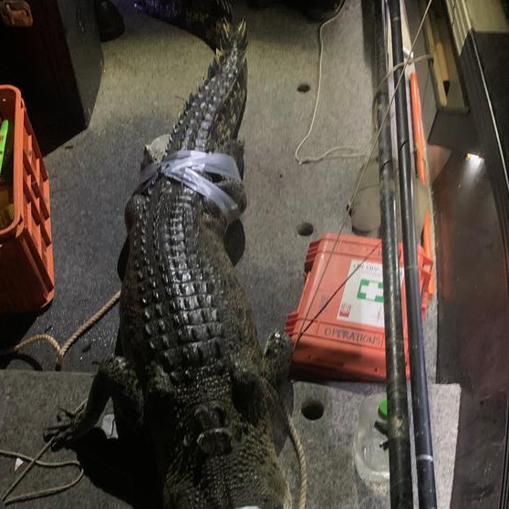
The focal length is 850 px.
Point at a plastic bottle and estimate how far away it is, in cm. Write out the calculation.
Pixel: (372, 441)
Edge pixels: (372, 395), (372, 484)
Span in the image = 484 - 395 = 89 px
Real span ~ 19.0 cm
Depth = focal length * real span / span in the image = 850 * 19.0 / 89 = 181.5 cm
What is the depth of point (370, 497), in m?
1.773
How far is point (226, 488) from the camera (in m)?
1.570
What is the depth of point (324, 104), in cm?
246.6
